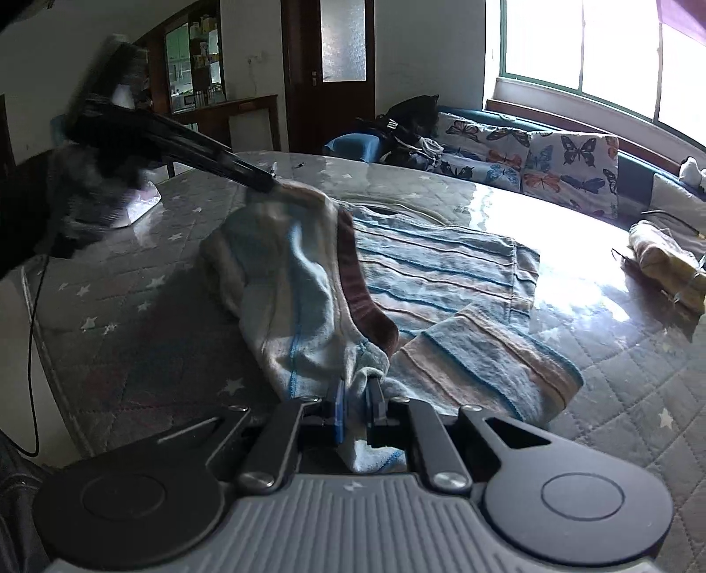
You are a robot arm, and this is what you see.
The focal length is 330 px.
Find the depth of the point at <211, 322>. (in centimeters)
29.2
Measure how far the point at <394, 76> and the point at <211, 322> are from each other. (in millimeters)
2273
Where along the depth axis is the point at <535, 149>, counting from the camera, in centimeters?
147.3
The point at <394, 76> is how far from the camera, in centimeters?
185.4
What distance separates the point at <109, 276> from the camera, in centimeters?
36.6
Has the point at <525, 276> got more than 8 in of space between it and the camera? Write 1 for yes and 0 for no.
1
